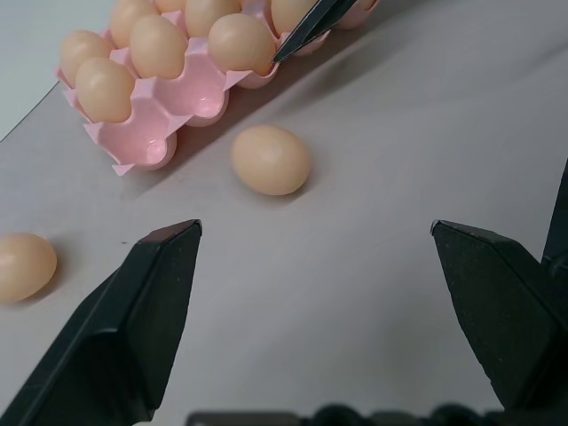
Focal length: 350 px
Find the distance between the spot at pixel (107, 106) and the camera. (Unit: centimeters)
22.5cm
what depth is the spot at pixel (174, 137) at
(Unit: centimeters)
21.6cm
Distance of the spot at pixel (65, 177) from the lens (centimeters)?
25.0cm
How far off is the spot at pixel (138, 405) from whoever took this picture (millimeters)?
66mm
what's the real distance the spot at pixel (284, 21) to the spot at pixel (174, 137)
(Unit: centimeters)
10.4cm
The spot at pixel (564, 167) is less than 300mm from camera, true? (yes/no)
yes
